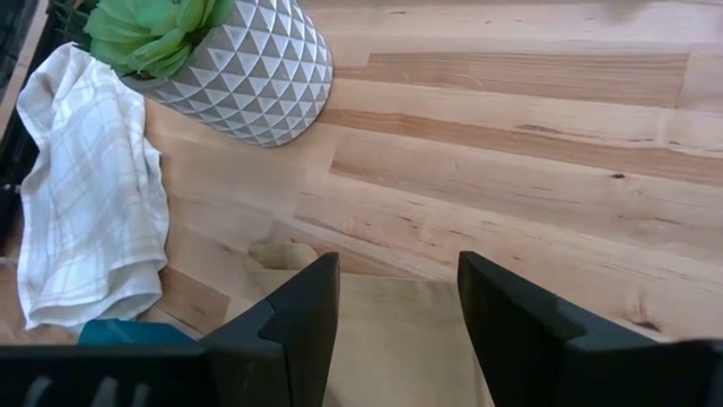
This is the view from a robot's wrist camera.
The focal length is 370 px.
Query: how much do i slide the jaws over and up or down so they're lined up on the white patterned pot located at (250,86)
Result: Go 9.7 centimetres left and 4.2 centimetres up.
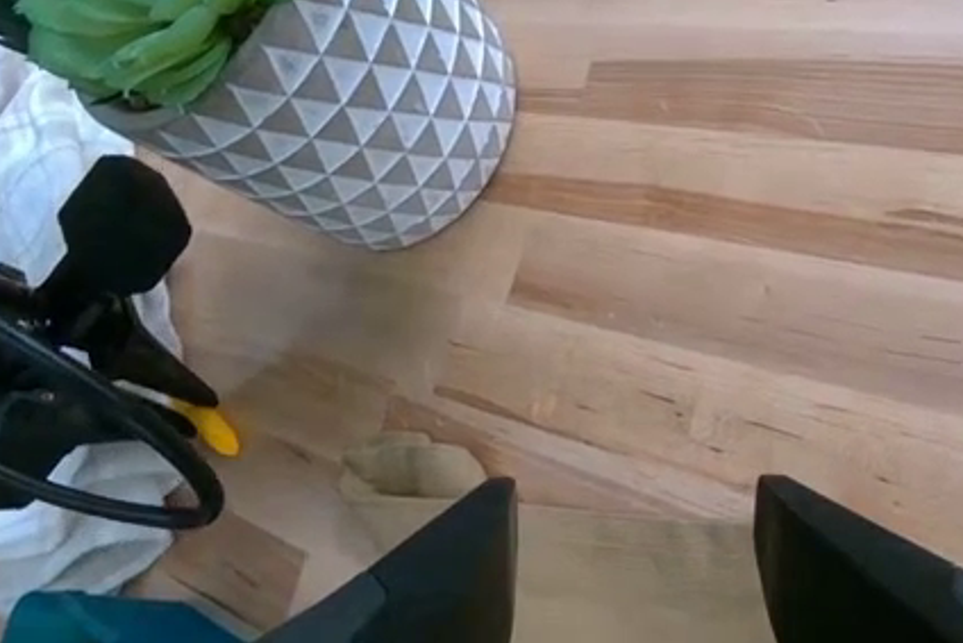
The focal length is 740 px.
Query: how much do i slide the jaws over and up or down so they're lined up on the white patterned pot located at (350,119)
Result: Go 9.1 centimetres left and 5.1 centimetres up.
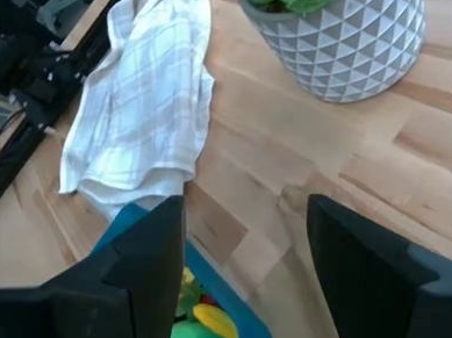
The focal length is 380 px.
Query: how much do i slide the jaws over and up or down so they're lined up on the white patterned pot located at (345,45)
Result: Go 8.7 centimetres right and 2.7 centimetres up.
